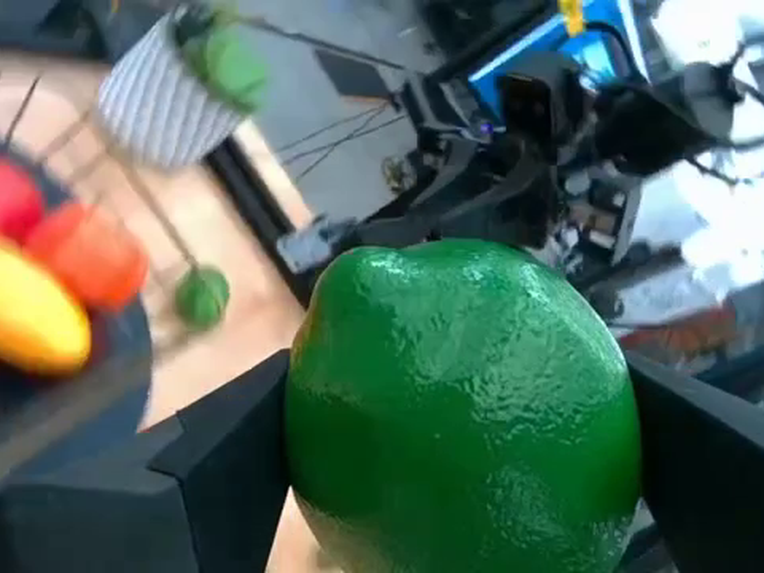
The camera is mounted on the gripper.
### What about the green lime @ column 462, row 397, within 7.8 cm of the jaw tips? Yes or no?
yes

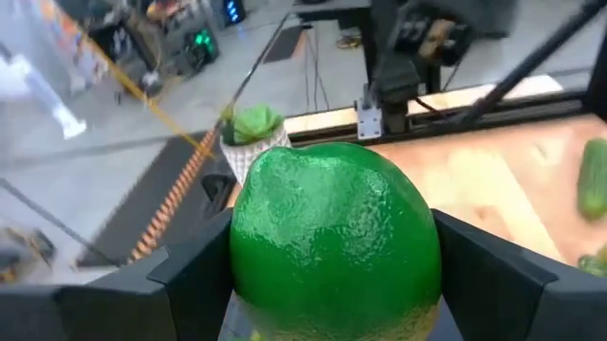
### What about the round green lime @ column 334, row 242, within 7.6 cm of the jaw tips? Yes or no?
yes

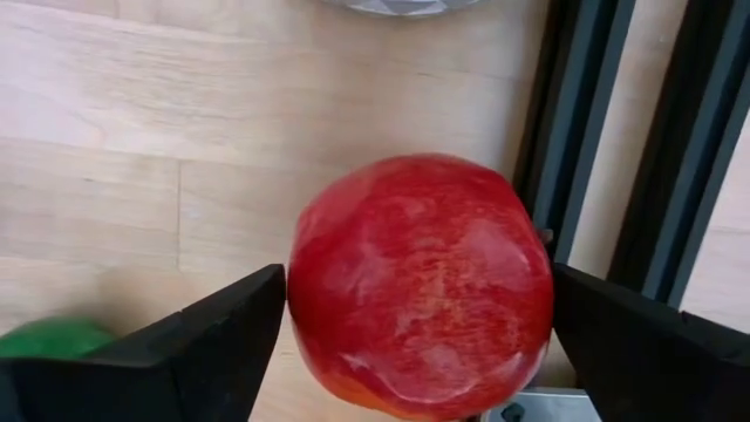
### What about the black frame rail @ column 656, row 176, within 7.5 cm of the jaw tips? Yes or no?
no

